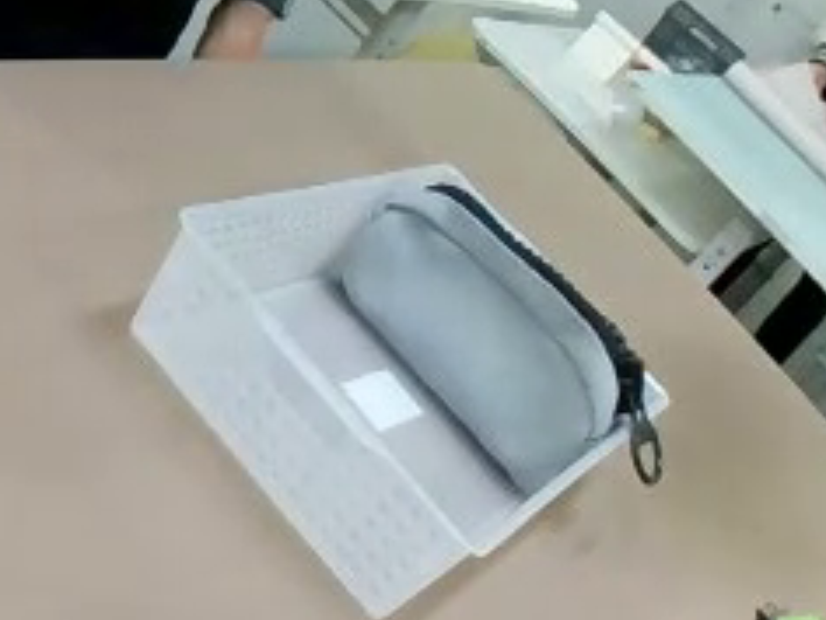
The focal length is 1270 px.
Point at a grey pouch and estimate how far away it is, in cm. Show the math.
Pixel: (495, 331)
Edges: (382, 206), (596, 442)
Size in the image = √((596 - 382)² + (442 - 206)²) = 319 px
Real size ≈ 18.7 cm
Distance = focal length × real size / size in the image = 1270 × 18.7 / 319 = 74.4 cm
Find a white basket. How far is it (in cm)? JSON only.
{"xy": [246, 320], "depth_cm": 58.0}
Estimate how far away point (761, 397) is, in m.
1.067
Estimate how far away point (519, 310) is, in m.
0.720
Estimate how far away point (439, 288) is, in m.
0.737
